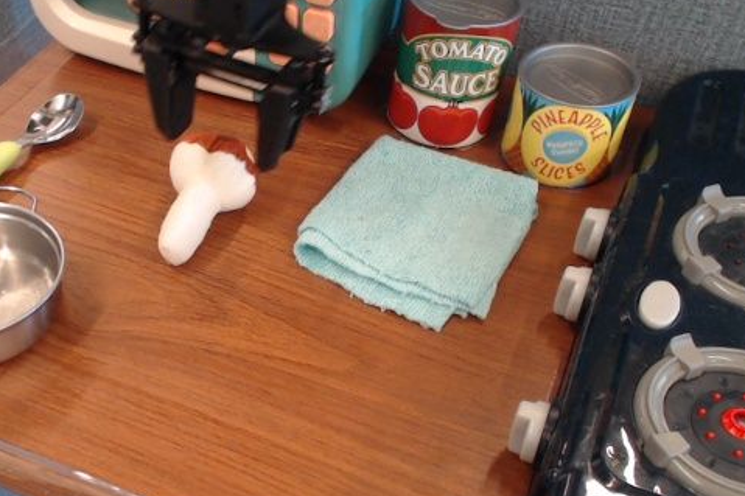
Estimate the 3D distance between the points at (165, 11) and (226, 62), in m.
0.037
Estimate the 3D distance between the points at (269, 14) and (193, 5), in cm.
3.8
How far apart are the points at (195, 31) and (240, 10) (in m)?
0.029
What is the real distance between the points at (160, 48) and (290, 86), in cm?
6.6
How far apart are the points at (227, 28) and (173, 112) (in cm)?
6.5
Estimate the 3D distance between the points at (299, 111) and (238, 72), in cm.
3.4
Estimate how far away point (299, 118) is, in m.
0.473
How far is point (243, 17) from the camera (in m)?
0.422
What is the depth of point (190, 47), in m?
0.460
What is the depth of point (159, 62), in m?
0.455
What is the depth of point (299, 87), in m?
0.440
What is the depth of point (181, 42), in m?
0.462
